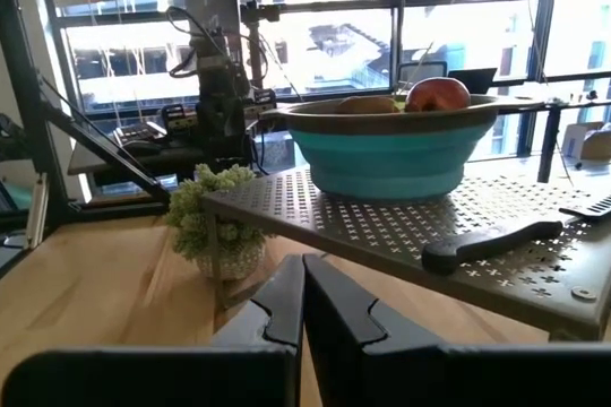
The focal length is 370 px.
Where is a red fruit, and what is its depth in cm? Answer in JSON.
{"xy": [439, 94], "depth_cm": 26.3}
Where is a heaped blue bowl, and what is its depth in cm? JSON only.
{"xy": [392, 156], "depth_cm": 27.2}
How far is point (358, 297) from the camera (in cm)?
7.5
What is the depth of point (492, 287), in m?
0.187
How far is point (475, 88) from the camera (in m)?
2.555
